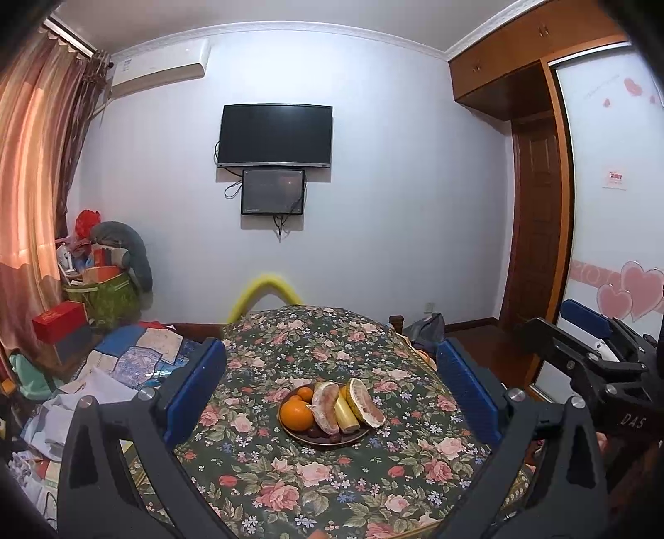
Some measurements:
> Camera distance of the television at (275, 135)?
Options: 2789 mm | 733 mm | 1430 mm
1430 mm
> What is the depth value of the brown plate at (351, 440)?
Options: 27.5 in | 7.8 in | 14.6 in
14.6 in
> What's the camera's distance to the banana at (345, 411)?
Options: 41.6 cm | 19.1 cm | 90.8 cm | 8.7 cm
41.6 cm
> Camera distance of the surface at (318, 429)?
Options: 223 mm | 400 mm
400 mm
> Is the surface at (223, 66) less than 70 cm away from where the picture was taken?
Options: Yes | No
No
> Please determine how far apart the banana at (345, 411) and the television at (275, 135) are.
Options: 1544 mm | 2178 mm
1544 mm
